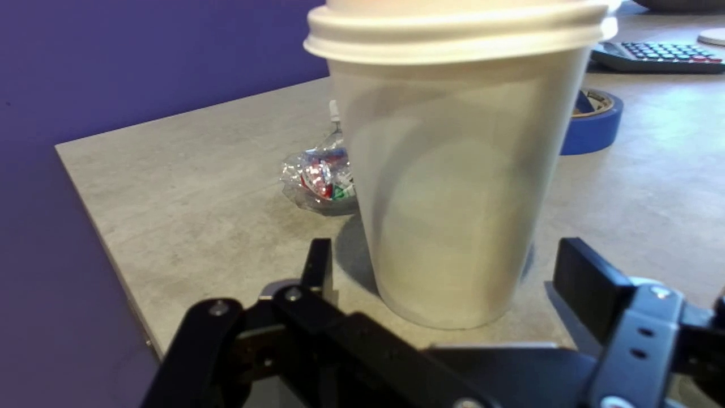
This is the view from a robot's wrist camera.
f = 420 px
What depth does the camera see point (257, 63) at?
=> 47.6 cm
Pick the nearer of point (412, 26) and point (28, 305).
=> Point (412, 26)
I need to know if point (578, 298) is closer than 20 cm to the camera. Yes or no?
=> Yes
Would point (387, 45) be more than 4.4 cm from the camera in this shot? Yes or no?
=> Yes
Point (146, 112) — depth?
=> 41.5 cm
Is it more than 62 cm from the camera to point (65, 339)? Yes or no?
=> No
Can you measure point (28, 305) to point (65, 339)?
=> 5.6 cm
